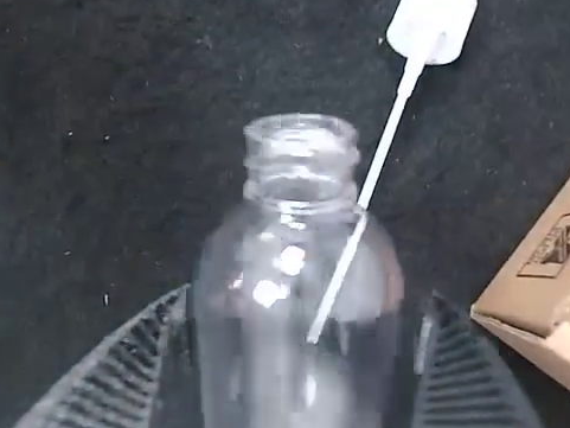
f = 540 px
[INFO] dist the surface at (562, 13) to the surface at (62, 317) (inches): 7.6
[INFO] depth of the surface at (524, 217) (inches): 7.1
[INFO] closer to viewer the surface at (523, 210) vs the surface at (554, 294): surface at (554, 294)
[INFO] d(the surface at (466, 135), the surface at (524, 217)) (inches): 1.3
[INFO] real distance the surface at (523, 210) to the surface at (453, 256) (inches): 1.1
